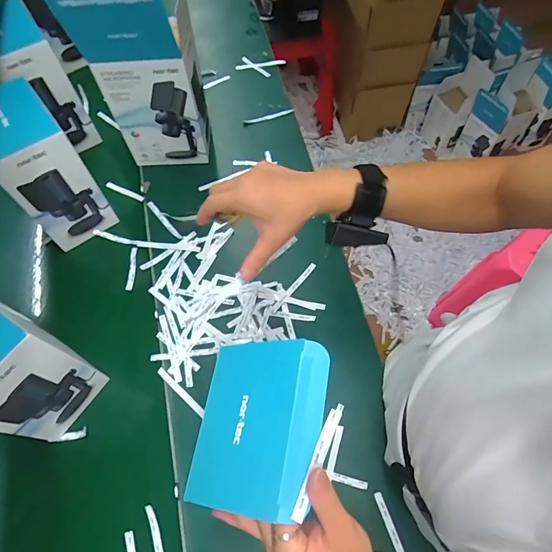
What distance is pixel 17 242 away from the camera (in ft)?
3.374

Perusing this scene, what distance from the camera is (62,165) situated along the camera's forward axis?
0.638m

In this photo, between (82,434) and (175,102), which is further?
(175,102)

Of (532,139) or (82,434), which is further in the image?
(532,139)

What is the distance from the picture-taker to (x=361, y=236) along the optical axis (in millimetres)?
468

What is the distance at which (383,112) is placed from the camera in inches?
66.57

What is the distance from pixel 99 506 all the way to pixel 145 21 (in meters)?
0.677

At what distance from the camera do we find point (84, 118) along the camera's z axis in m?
0.837

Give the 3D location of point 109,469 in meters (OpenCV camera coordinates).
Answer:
(-0.241, 0.281, 0.594)

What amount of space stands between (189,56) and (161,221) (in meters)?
0.294

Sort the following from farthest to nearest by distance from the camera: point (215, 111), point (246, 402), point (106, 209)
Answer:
1. point (215, 111)
2. point (106, 209)
3. point (246, 402)

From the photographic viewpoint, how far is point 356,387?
64.4 cm

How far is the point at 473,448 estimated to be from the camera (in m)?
0.344

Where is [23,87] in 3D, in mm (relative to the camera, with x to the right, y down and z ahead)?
(-387, -290, 639)

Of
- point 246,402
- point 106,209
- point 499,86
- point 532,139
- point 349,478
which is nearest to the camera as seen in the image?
point 246,402

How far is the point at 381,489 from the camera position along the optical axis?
57.2 cm

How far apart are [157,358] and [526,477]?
53.4cm

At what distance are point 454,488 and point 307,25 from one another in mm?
1516

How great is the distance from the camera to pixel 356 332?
2.283 feet

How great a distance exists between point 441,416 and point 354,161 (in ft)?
4.967

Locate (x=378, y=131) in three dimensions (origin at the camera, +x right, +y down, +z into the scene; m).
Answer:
(0.455, -0.634, 1.781)

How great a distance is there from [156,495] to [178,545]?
7.2cm

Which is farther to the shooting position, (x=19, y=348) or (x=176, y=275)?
(x=176, y=275)
